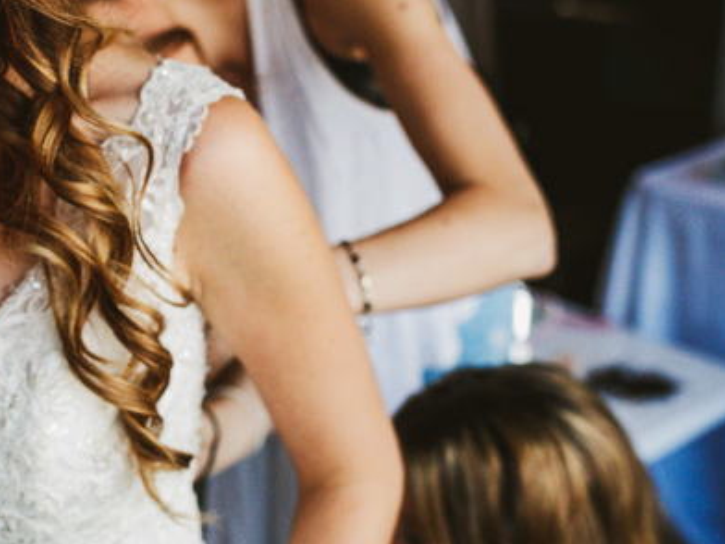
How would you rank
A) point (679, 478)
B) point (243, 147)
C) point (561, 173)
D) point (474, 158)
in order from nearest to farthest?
point (243, 147)
point (474, 158)
point (679, 478)
point (561, 173)

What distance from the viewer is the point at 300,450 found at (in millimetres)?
994

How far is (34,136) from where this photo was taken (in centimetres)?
92

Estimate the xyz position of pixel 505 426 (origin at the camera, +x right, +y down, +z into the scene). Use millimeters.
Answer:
(172, 188, 1533)

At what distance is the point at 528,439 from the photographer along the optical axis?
1.53 metres

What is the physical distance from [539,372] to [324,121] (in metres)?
0.42

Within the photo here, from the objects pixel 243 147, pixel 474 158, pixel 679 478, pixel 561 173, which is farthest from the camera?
pixel 561 173

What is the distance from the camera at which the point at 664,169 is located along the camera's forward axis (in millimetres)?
3877

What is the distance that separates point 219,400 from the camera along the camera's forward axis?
120cm

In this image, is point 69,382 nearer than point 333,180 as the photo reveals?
Yes

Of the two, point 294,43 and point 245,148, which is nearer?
point 245,148

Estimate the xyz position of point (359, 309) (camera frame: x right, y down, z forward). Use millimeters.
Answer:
(-3, 36, 1174)

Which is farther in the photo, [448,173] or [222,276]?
[448,173]

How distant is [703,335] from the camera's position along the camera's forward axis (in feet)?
12.2

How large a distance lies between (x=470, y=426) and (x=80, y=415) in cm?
68

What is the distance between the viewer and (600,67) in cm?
659

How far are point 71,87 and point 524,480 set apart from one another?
82 centimetres

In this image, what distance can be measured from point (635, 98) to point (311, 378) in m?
5.92

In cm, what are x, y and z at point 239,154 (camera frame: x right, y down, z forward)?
(-9, -9, 92)

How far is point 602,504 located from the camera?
1566 mm

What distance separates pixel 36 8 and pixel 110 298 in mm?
222

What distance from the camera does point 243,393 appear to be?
3.98 feet

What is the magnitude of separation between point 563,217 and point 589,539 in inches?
173
